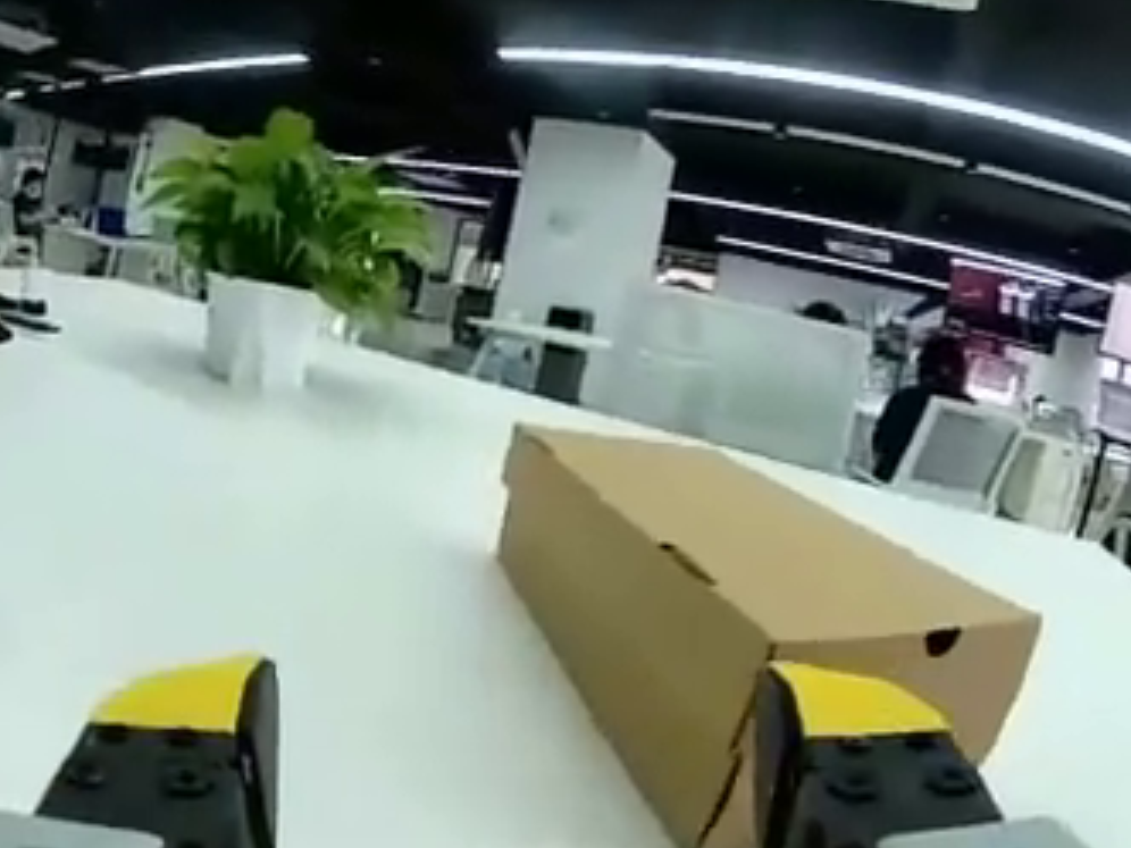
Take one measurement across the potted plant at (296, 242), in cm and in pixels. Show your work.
True size ≈ 25.3 cm
Edge pixels: (209, 282), (399, 197)
Size in the image = √((399 − 209)² + (282 − 197)²) = 208 px
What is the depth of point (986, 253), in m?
4.501
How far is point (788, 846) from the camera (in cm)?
7.0
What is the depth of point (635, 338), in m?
1.276
